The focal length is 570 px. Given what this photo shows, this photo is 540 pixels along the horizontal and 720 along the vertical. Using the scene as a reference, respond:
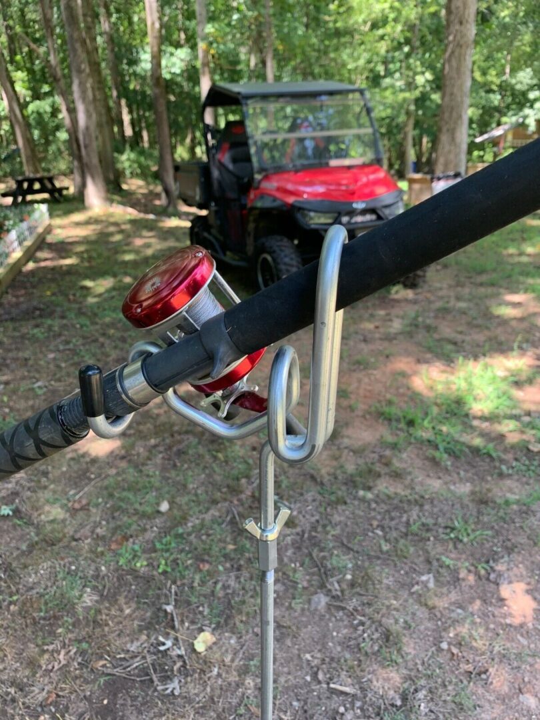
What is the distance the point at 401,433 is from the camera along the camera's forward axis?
3271mm

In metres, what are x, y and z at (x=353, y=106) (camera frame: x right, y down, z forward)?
(0.83, -2.54, 5.68)

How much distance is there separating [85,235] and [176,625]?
7.98 m

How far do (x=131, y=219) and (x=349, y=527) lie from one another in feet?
28.7

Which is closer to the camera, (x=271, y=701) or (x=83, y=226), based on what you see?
(x=271, y=701)

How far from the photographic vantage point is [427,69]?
14633 mm

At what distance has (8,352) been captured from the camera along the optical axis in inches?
181

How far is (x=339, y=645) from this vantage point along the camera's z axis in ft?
6.82

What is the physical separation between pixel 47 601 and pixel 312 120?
487 centimetres

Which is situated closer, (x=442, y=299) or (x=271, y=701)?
(x=271, y=701)

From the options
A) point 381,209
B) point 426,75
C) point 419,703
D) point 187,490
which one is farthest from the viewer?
point 426,75

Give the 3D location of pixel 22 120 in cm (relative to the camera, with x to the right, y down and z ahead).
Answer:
(-639, -618, 1461)

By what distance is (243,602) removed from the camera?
2252 millimetres

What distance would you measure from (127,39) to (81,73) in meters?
11.6

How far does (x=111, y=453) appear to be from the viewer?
3.23m

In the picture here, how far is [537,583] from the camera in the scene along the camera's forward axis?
2.28 meters

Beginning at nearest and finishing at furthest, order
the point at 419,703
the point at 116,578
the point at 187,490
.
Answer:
the point at 419,703 → the point at 116,578 → the point at 187,490

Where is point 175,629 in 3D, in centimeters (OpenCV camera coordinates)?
(-36, 103, 217)

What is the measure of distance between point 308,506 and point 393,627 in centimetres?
73

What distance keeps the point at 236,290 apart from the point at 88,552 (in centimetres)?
367

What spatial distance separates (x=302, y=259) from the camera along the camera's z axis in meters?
5.26

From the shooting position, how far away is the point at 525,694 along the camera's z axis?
73.9 inches

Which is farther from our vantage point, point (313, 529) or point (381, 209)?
point (381, 209)
